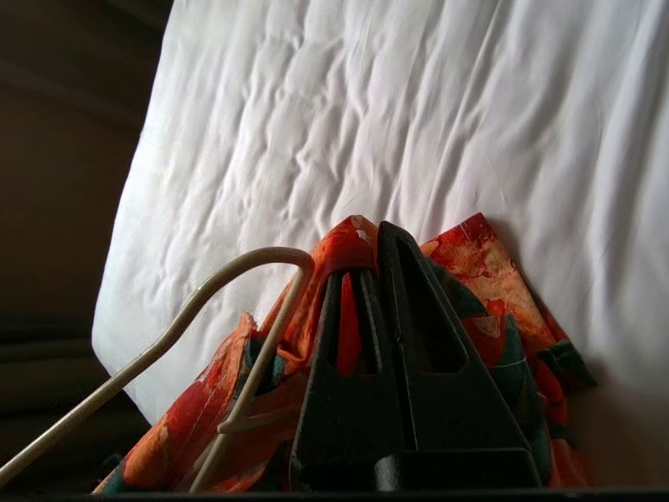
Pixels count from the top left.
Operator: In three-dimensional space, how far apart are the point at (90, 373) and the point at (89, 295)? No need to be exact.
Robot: 11 inches.
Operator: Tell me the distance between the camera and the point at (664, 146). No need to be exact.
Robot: 11 inches.
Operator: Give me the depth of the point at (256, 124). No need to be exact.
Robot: 22 inches.
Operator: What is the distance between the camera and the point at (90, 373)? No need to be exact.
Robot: 61 inches.
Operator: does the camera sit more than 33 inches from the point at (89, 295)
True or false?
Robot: True.
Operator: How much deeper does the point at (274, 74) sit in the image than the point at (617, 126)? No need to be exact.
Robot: 10 inches.
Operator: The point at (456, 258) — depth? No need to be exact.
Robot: 14 inches.
